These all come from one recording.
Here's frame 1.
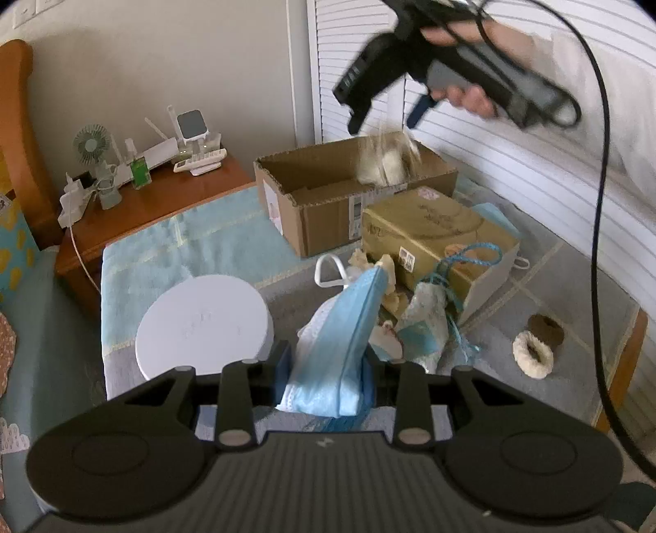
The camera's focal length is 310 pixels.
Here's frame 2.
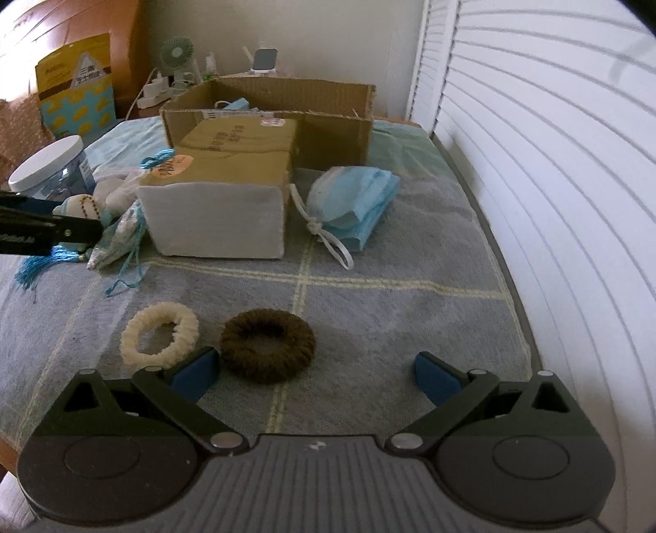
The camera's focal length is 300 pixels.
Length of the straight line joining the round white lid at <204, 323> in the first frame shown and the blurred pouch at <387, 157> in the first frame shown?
12.7 in
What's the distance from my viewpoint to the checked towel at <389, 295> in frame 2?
7.4 in
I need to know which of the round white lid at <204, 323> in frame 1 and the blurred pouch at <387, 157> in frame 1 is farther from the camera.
the blurred pouch
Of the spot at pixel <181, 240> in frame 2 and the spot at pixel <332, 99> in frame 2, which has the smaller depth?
the spot at pixel <181, 240> in frame 2
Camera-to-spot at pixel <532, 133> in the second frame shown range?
7.2 in
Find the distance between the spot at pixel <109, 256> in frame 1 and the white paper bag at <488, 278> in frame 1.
18.2 in
